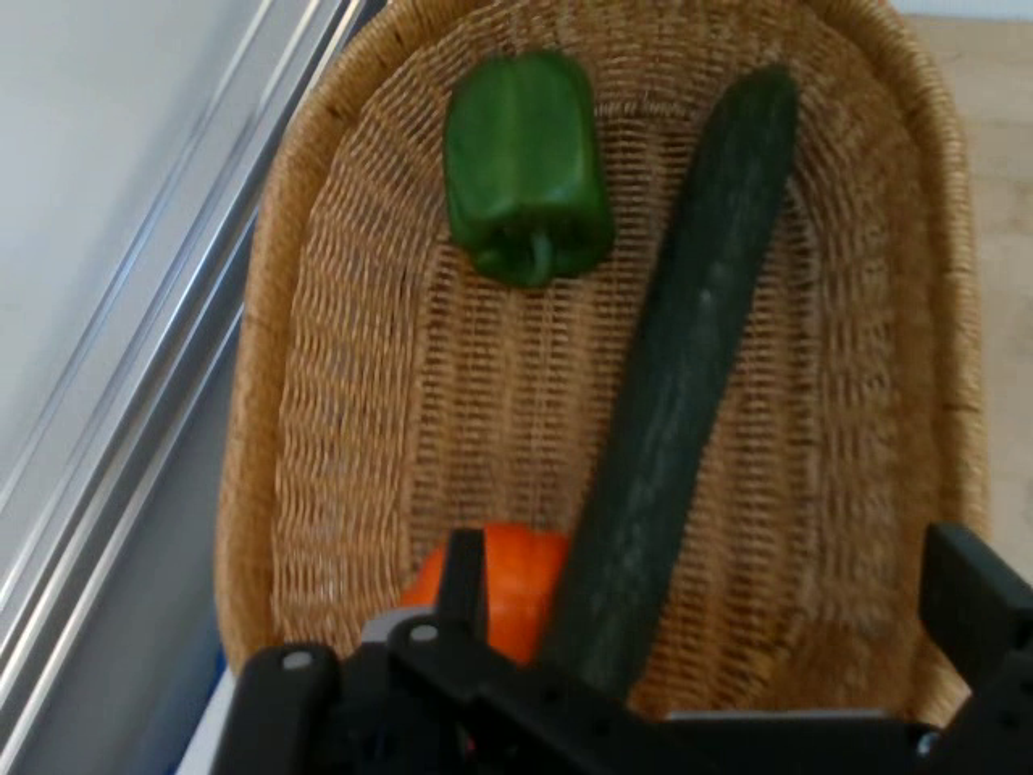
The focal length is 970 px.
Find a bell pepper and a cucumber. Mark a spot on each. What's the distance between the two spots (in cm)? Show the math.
Bell pepper: at (525, 165), depth ≈ 37.3 cm
Cucumber: at (686, 372), depth ≈ 34.6 cm
Difference in the image plane ≈ 9.8 cm
Depth difference = 37.3 - 34.6 = 2.7 cm
Straight-line distance = √(difference in the image plane² + depth difference²) = √(9.8² + 2.7²) = 10.2 cm
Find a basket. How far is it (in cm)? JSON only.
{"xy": [339, 420], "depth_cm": 41.5}
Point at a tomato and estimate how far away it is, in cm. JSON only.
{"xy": [514, 582], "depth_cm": 34.1}
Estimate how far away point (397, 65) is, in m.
0.42
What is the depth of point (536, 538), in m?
0.36
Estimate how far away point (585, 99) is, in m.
0.38
